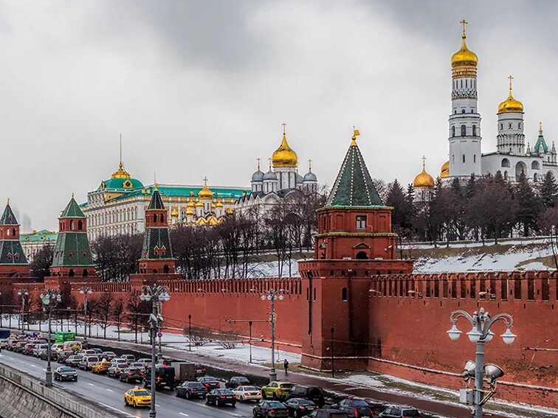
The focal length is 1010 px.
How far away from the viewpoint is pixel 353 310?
177 feet

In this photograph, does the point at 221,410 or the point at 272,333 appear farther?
the point at 272,333

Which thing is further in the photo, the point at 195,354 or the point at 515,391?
the point at 195,354

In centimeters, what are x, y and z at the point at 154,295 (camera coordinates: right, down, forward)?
(-460, 319, 3731)

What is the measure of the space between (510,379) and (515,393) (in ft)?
2.27

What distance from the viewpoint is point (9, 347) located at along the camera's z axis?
7413cm

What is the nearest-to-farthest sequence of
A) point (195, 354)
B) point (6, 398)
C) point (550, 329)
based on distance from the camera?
point (550, 329) < point (6, 398) < point (195, 354)

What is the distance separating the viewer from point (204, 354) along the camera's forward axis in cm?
6430

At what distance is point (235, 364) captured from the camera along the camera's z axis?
58054 millimetres

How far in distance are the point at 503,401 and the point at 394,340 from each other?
1021cm

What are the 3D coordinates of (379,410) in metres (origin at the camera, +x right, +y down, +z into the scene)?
(3.86, 7.77, 39.16)

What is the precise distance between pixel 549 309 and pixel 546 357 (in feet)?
5.95

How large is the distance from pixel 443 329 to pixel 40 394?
60.1ft

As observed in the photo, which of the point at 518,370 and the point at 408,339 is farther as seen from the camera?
the point at 408,339

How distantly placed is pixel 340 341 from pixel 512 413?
1589cm

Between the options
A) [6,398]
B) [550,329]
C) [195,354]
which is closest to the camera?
[550,329]

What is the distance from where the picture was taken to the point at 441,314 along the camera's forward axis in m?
47.0

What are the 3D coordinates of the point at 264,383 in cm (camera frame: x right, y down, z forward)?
(-69, 835, 4838)

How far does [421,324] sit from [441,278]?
262 centimetres

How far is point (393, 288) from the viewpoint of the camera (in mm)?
51596

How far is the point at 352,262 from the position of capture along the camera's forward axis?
54.0 meters

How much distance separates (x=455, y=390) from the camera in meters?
44.7

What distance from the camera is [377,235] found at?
54559mm
